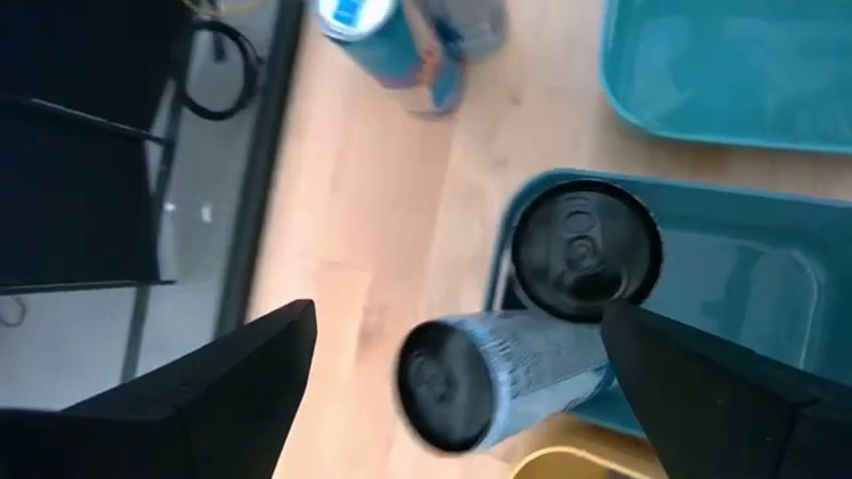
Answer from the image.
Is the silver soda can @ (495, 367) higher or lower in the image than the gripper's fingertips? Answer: In the image, the silver soda can @ (495, 367) appears lower than the gripper's fingertips.
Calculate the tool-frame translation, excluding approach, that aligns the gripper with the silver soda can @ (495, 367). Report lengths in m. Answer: Aligning the claw with the silver soda can @ (495, 367) in gripper coordinates takes 0.015 meters to the right and 0.044 meters down.
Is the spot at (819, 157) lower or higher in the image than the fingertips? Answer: The spot at (819, 157) is higher in the image.
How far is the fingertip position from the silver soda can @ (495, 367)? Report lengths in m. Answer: The silver soda can @ (495, 367) is 0.061 meters away.
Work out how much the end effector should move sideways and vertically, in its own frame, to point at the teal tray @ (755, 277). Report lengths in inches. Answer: The in-plane displacement from the gripper axis to the teal tray @ (755, 277) amounts to 7.6 inches to the right and 2.2 inches down.
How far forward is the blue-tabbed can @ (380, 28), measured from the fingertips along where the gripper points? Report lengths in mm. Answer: That'd be 147 millimeters.
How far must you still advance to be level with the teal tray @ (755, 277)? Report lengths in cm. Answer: Approx. 14.9 centimeters.
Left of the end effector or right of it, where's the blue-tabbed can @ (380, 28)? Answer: Left.
